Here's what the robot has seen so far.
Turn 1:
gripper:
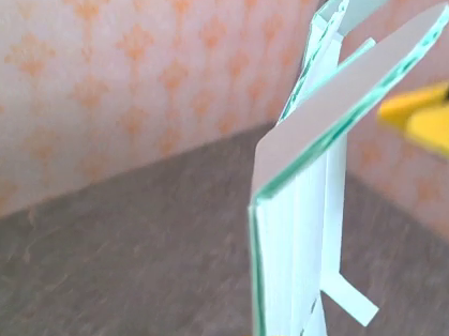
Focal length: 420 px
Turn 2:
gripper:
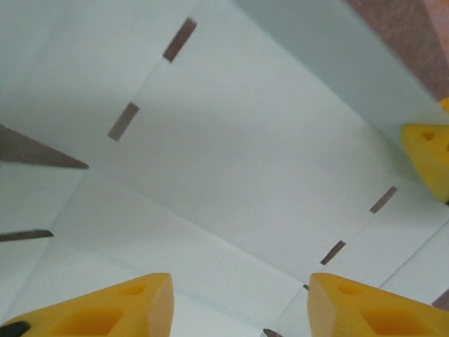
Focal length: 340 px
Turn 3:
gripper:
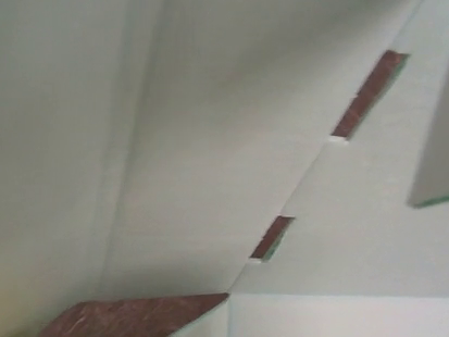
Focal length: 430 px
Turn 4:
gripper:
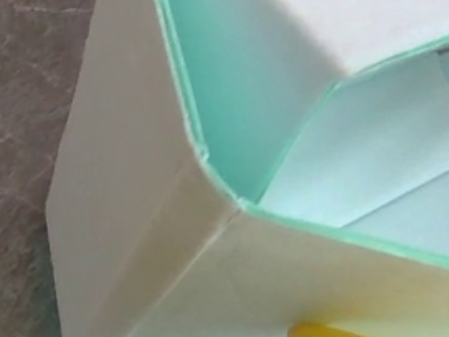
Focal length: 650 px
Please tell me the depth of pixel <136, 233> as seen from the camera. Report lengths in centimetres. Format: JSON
{"estimate_cm": 9}
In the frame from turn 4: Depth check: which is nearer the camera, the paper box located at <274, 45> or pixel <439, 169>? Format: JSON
{"estimate": "paper box located at <274, 45>"}
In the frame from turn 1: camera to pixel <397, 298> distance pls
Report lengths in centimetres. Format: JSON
{"estimate_cm": 61}
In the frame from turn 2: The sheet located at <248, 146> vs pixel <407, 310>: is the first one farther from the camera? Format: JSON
{"estimate": true}
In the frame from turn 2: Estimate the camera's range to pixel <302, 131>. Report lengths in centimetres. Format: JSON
{"estimate_cm": 17}
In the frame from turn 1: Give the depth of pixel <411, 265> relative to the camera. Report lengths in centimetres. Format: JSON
{"estimate_cm": 67}
